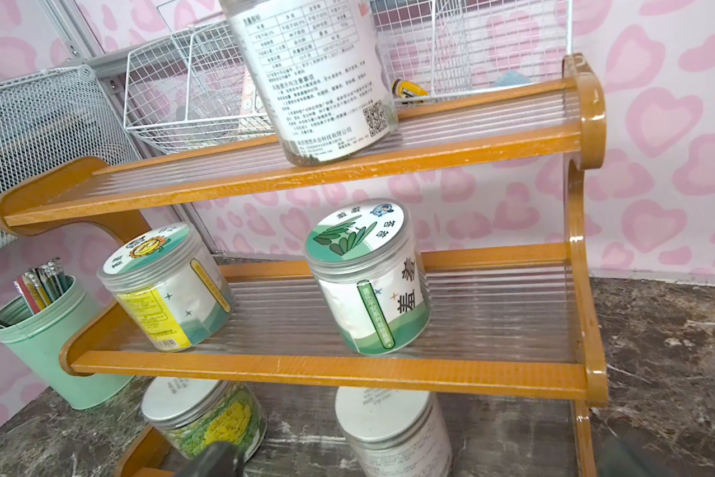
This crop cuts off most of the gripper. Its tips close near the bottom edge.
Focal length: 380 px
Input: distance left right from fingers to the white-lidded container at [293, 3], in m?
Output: 0.065 m to the left.
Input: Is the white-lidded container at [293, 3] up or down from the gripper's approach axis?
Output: Up.
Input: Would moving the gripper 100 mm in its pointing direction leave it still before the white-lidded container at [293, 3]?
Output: Yes.
